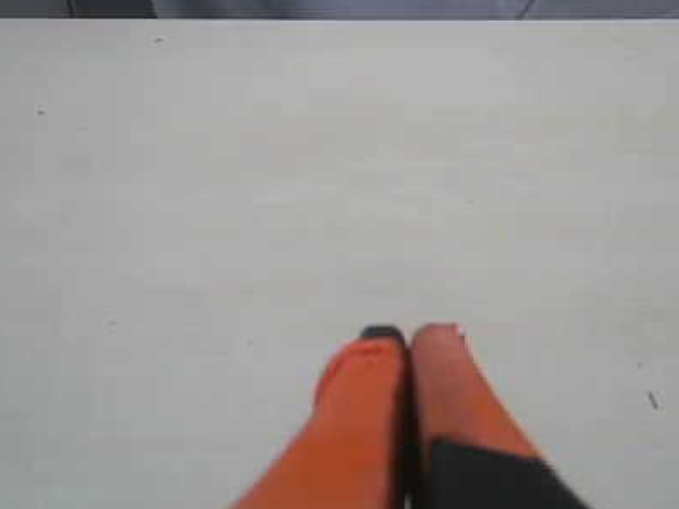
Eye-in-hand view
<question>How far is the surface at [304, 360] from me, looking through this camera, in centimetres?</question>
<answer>about 38.5 centimetres</answer>
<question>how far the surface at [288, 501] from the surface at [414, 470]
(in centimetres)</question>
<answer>about 3.4 centimetres</answer>
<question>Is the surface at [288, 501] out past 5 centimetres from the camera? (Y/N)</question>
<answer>Y</answer>
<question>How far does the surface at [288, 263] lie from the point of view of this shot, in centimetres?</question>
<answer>about 43.9 centimetres</answer>
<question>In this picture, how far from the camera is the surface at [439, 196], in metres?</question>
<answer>about 0.479 metres</answer>
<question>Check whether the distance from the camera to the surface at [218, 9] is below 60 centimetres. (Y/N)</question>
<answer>N</answer>
